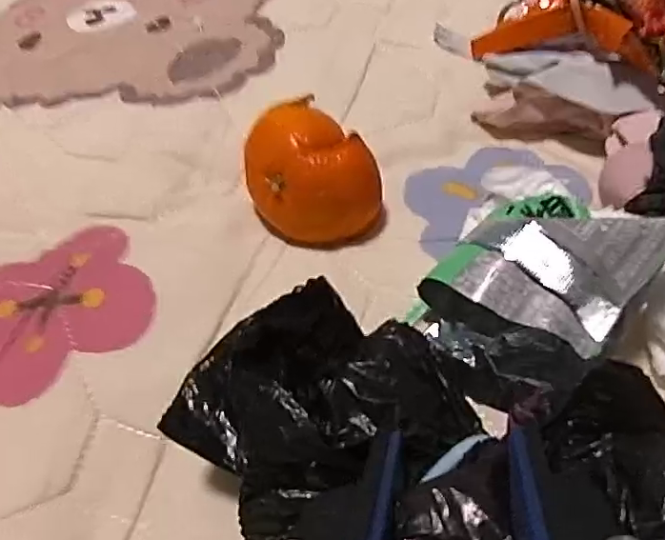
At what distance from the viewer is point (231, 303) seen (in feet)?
0.640

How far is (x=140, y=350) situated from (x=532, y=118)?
0.192 metres

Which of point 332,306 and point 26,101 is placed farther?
point 26,101

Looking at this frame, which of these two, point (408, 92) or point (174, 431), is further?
point (408, 92)

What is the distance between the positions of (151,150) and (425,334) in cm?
16.3

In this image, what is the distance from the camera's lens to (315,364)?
14.9 centimetres

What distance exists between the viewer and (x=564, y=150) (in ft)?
0.808

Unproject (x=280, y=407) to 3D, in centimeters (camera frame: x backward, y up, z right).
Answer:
(-13.8, -3.2, -1.3)

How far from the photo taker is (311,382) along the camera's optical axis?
0.145 m

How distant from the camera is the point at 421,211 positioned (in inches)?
8.79

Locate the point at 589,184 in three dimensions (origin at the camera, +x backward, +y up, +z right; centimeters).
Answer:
(-23.1, 3.8, 10.8)

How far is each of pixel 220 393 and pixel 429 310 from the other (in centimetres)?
5.9

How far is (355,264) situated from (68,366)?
0.105 meters

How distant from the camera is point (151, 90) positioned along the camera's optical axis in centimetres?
27.8

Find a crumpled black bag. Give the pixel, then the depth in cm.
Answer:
(299, 395), 14.2 cm

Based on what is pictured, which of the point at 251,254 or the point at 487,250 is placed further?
the point at 251,254

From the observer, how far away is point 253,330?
14.6cm

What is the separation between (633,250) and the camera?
0.493 feet
